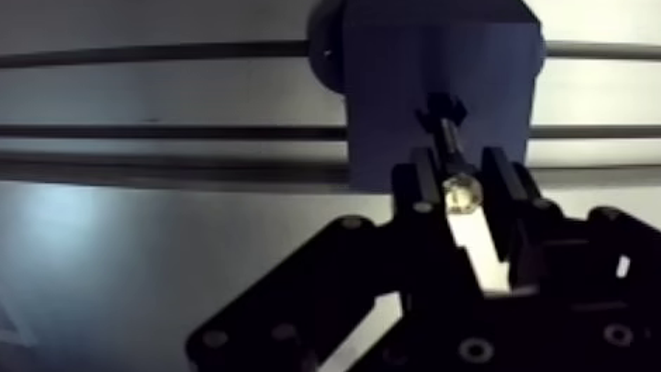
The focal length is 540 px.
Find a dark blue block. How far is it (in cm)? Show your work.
Position in the image: (443, 37)
Endpoints: (343, 86), (533, 79)
Apparent span = √((533 − 343)² + (86 − 79)²) = 190 px
Physical span ≈ 7.4 cm
Depth = focal length × physical span / apparent span = 540 × 7.4 / 190 = 21.0 cm
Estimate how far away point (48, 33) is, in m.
0.274
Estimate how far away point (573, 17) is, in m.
0.260
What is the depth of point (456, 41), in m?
0.198
